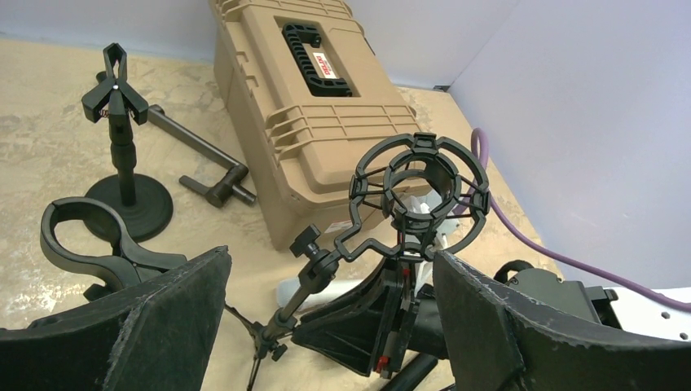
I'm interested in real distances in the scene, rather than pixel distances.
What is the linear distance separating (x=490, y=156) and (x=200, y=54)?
2.559ft

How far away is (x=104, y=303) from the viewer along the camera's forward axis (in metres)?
0.086

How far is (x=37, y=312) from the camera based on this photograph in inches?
15.37

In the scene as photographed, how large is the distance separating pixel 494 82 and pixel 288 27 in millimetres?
677

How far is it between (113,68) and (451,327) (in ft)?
1.226

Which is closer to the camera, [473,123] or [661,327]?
[661,327]

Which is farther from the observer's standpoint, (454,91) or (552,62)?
(454,91)

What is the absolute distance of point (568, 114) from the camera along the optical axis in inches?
32.03

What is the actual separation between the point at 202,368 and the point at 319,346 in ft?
0.748

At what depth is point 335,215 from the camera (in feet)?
1.651

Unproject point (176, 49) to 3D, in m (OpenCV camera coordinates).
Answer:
(-0.344, -0.294, 0.683)

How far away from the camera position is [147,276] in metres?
0.250

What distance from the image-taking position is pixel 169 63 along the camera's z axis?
66.8 centimetres

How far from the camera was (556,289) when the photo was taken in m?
0.250

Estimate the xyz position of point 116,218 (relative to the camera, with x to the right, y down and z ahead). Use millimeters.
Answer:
(-168, 14, 248)

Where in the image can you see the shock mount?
(419,196)

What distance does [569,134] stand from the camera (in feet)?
2.672

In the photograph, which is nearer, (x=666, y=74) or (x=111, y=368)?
(x=111, y=368)
